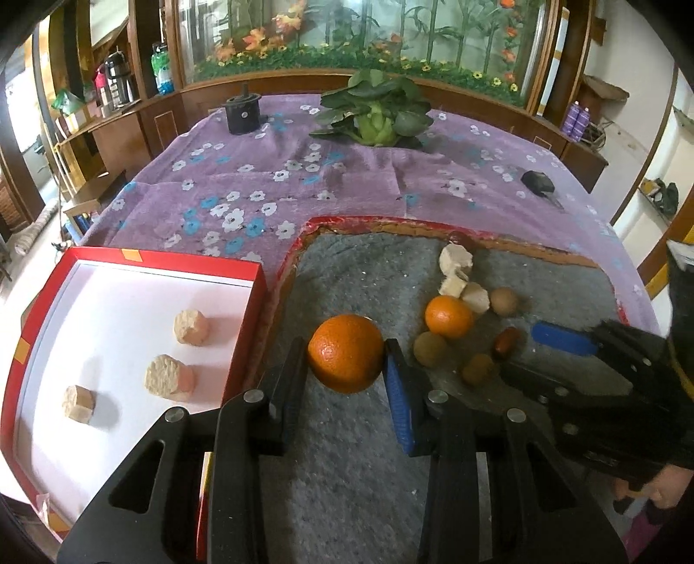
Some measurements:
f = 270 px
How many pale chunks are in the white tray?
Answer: Three
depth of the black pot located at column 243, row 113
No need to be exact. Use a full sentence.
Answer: In this image, the depth of the black pot located at column 243, row 113 is roughly 356 mm.
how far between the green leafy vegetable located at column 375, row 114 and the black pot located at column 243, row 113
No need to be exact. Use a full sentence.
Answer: The real-world distance between the green leafy vegetable located at column 375, row 114 and the black pot located at column 243, row 113 is approximately 221 mm.
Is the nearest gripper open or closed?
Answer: Closed on an orange fruit
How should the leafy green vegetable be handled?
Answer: Hold it gently by its firm base so the leaves don't tear.
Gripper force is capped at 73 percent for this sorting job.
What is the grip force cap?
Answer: 73 percent
